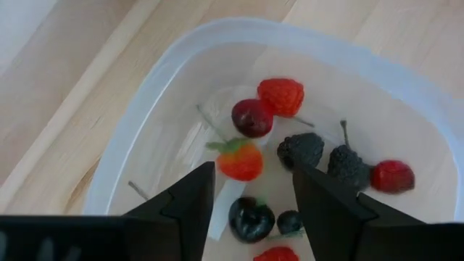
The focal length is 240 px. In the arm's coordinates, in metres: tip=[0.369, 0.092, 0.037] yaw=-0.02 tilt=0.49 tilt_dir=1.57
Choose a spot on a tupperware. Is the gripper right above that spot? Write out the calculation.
Tupperware: pixel (131, 138)
Spot straight below the gripper: (252, 173)
Gap right in the image ≈ -0.075 m
Gap up in the image ≈ 0.021 m
Image right, in the arm's axes = (cos(yaw), sin(yaw)) = (cos(-0.02), sin(-0.02)) = (1.000, -0.020)
Image up, in the arm's axes = (-sin(yaw), cos(yaw)) = (0.020, 1.000)
Move = gap right * image right + gap up * image up = -0.075 * (1.000, -0.020) + 0.021 * (0.020, 1.000) = (-0.075, 0.023) m
Target = tip + move = (0.369, 0.092) + (-0.075, 0.023) = (0.294, 0.115) m
Length of the move = sqrt((-0.075)^2 + 0.023^2) = 0.078 m
Lined up (within 0.02 m)? 0.078 >= 0.02, so no
